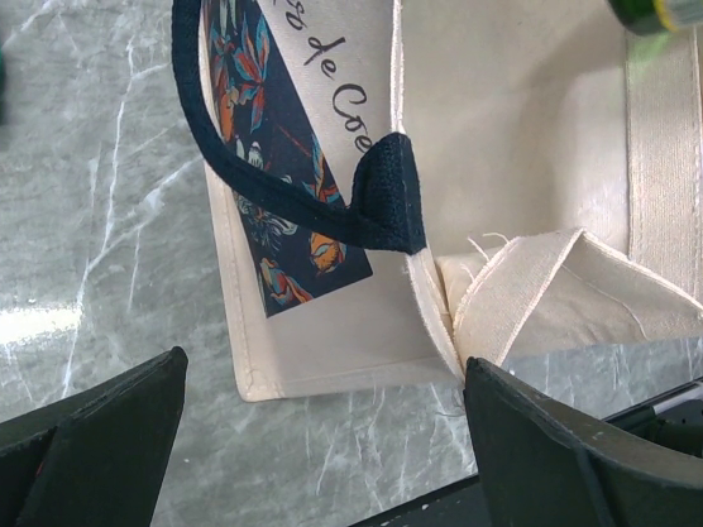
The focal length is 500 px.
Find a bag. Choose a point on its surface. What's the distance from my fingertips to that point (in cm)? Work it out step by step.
Where the fingertips would meet: pixel (324, 365), depth ≈ 14.9 cm
Bag: pixel (551, 182), depth ≈ 25.7 cm
Ahead = object depth − fingertip depth = 25.7 − 14.9 = 10.8 cm
Right of the fingertips ≈ 11.4 cm
Down from the fingertips ≈ -8.2 cm
Total distance = √(ahead² + right² + down²) = √(10.8² + 11.4² + (-8.2)²) = 17.7 cm
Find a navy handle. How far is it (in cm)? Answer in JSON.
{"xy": [379, 220], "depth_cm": 15.2}
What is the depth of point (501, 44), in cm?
29.7
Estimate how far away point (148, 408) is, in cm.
12.2
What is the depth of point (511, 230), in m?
0.284
